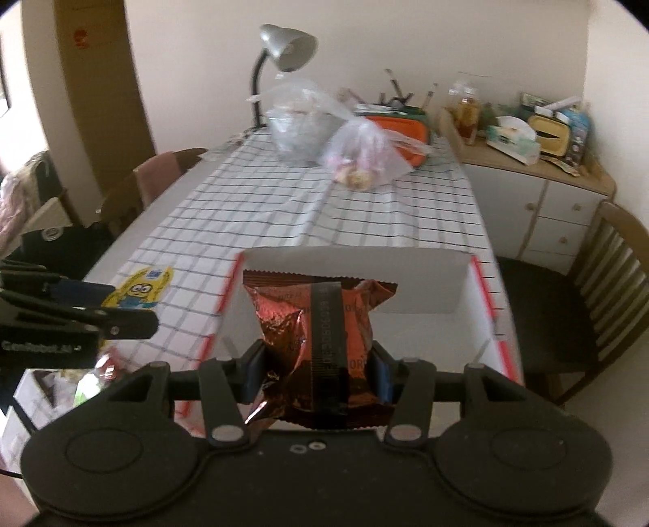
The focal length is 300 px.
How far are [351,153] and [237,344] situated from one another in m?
0.471

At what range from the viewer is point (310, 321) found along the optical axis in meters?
0.122

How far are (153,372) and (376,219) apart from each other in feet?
1.717

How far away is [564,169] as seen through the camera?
685mm

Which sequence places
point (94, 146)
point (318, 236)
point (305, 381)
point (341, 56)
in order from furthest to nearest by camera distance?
point (94, 146) → point (341, 56) → point (318, 236) → point (305, 381)

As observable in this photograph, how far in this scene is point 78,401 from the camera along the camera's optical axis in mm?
269

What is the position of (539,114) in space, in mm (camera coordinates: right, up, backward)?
(729, 536, -695)

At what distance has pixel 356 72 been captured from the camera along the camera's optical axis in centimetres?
87.1

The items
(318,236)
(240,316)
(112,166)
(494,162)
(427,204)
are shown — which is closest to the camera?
(240,316)

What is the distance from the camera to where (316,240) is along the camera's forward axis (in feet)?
1.685

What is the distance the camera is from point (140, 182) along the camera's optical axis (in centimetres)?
83.3

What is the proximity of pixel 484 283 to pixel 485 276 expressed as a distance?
16.7 centimetres

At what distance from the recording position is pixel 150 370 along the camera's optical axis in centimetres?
7.8

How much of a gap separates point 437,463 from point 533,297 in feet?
3.175

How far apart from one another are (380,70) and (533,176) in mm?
610

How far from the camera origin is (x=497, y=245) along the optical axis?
875 millimetres

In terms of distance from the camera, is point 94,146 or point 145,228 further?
point 94,146

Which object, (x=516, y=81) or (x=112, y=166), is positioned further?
(x=112, y=166)

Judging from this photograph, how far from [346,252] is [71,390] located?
41.1cm

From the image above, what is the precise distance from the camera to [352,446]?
0.053m

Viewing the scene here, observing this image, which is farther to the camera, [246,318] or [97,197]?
[97,197]

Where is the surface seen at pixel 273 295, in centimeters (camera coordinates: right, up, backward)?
(-2.1, -0.9, -13.7)

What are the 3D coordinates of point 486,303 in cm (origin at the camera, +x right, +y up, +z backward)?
(16.8, -2.7, -26.9)
